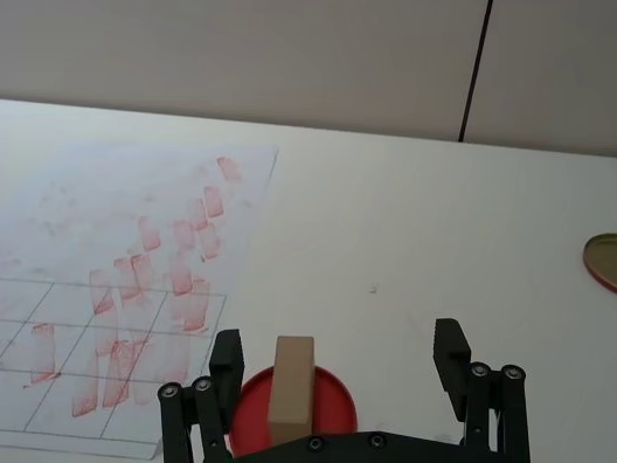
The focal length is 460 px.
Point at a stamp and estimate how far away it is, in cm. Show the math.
Position in the image: (293, 389)
Endpoints: (271, 390), (312, 392)
Apparent span = sqrt((312 - 271)^2 + (392 - 390)^2) = 41 px
Physical span ≈ 1.8 cm
Depth = focal length * physical span / apparent span = 460 * 1.8 / 41 = 20.2 cm
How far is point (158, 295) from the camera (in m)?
0.304
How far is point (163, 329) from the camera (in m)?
0.283
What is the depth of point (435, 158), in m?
0.438
